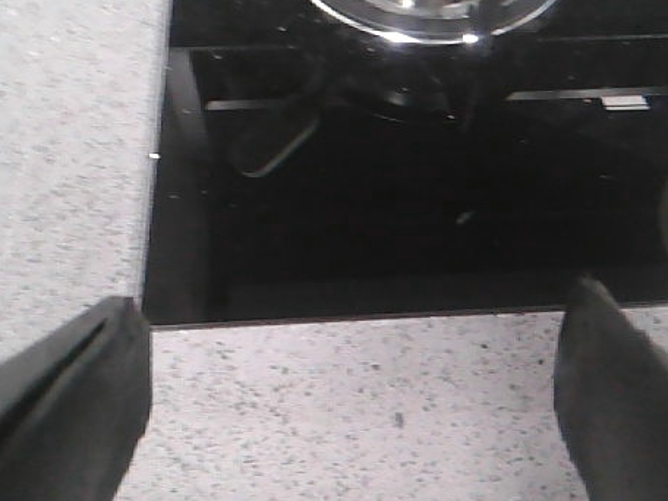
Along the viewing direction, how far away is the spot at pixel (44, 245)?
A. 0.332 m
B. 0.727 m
A.
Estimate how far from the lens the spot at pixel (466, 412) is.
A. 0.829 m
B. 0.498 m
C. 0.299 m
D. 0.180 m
C.
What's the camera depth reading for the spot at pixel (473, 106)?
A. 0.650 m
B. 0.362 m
B.
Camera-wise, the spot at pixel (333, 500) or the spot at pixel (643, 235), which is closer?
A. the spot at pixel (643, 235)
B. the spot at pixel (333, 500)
B.
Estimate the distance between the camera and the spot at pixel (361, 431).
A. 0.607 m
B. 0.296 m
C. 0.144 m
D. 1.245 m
B.
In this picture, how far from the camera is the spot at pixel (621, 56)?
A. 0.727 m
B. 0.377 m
B.
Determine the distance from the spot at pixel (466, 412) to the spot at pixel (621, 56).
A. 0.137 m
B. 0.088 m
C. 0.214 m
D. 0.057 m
C.
